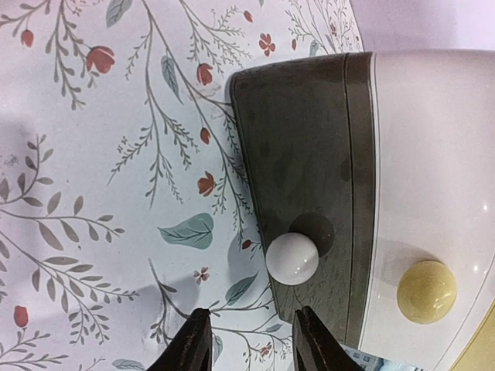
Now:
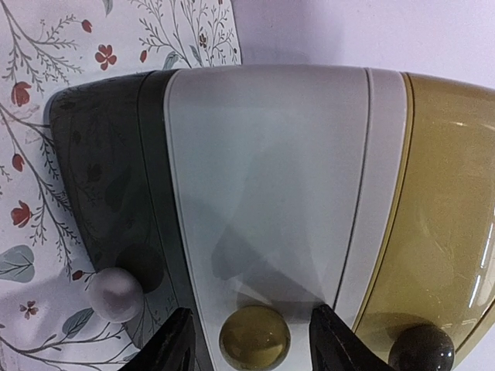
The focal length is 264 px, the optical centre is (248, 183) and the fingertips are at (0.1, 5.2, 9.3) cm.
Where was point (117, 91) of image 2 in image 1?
[313, 70]
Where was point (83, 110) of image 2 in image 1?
[277, 88]
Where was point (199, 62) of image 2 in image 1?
[334, 49]
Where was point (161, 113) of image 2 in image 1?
[368, 89]
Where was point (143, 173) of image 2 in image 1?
[347, 144]
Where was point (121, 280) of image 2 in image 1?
[303, 244]
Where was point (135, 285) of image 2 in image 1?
[314, 249]
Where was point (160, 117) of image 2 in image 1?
[367, 93]
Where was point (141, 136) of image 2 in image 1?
[348, 108]
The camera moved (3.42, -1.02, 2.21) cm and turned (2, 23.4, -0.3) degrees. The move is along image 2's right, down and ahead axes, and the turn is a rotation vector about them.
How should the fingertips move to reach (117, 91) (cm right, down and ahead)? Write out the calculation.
Same point in image 1: (313, 70)
Lens distortion: too large to triangulate
Depth by eye ≈ 8.2 cm
Right of the camera ≈ -4.7 cm
Down from the camera ≈ -3.3 cm
From the fingertips = (right, down, depth) − fingertips = (-4.7, -3.3, 8.2) − (0.1, 5.2, 9.3) = (-4.8, -8.5, -1.1) cm
Between the fingers? no
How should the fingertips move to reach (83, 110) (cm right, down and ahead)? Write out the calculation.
Same point in image 1: (277, 88)
Lens distortion: too large to triangulate
Depth by eye ≈ 8.9 cm
Right of the camera ≈ -6.7 cm
Down from the camera ≈ -2.9 cm
From the fingertips = (right, down, depth) − fingertips = (-6.7, -2.9, 8.9) − (0.1, 5.2, 9.3) = (-6.8, -8.1, -0.4) cm
Between the fingers? no
